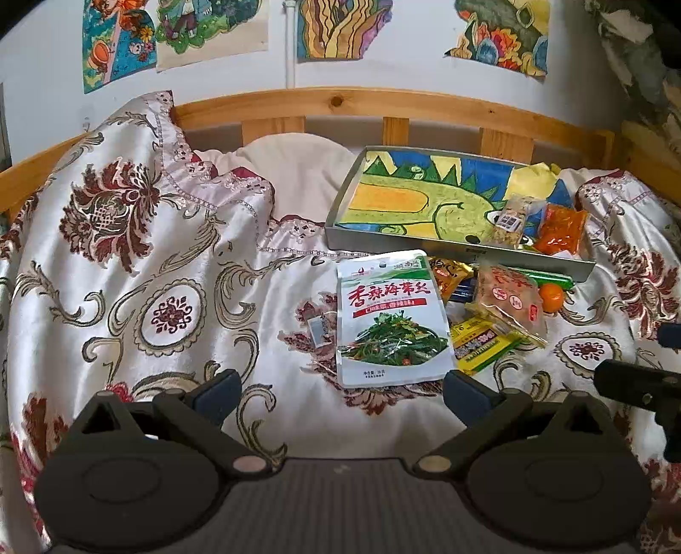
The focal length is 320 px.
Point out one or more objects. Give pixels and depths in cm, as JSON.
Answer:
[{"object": "grey tray", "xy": [426, 245], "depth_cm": 34.3}, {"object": "bed", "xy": [128, 264], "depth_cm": 28.3}, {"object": "seaweed packet", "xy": [390, 318], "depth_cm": 26.7}]

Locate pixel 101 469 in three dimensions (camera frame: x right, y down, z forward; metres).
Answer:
(-0.052, 0.037, 0.045)

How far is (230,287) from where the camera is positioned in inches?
11.99

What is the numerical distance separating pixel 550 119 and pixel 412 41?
0.992 feet

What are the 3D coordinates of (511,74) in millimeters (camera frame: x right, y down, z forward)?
(338, -445, 450)

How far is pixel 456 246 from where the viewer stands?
0.332m

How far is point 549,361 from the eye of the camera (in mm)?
218

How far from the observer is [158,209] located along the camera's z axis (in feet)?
1.181

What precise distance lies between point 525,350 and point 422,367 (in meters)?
0.105

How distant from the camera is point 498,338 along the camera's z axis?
253 millimetres

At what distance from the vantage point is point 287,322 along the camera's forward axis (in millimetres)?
286

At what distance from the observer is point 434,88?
19.34 inches

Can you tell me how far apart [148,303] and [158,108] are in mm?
394

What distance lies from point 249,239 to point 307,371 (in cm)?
19.7

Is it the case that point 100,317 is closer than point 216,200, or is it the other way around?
point 100,317

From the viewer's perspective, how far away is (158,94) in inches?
16.13

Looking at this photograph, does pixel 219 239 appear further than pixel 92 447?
Yes

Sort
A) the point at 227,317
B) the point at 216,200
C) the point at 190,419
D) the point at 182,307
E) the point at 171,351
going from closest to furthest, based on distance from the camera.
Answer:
the point at 190,419
the point at 171,351
the point at 182,307
the point at 227,317
the point at 216,200
